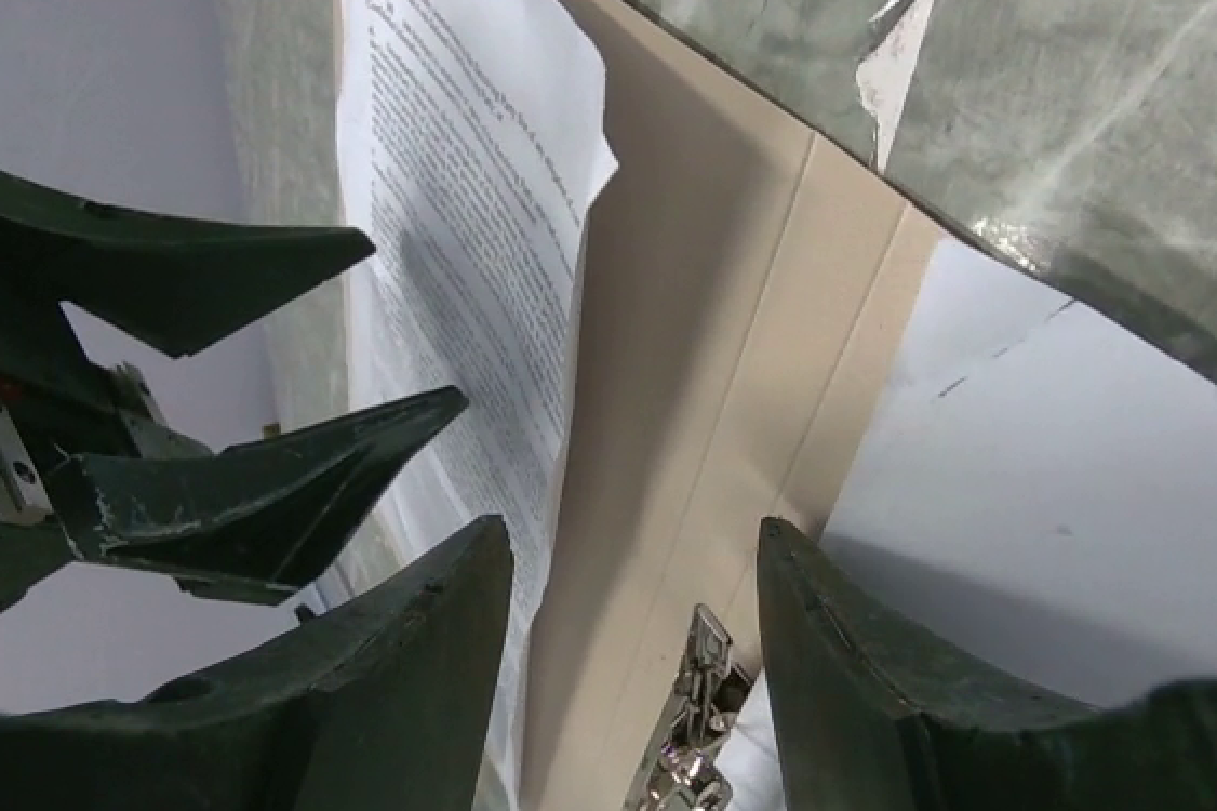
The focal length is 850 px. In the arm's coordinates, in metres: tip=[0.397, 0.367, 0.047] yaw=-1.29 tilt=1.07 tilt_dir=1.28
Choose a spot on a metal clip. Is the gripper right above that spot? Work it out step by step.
Metal clip: pixel (675, 801)
Going straight down, the gripper lands at: (750, 499)
Offset right in the picture ~ -0.012 m
Offset up in the picture ~ -0.081 m
Picture right, in the arm's axes = (cos(yaw), sin(yaw)) = (cos(-1.29), sin(-1.29)) = (0.277, -0.961)
Picture up, in the arm's axes = (-sin(yaw), cos(yaw)) = (0.961, 0.277)
Move = offset right * picture right + offset up * picture up = -0.012 * (0.277, -0.961) + (-0.081) * (0.961, 0.277) = (-0.081, -0.011) m
Target = tip + move = (0.397, 0.367) + (-0.081, -0.011) = (0.316, 0.356) m
Distance to move = sqrt((-0.081)**2 + (-0.011)**2) = 0.082 m
Lined up (within 0.02 m)? 0.082 >= 0.02, so no
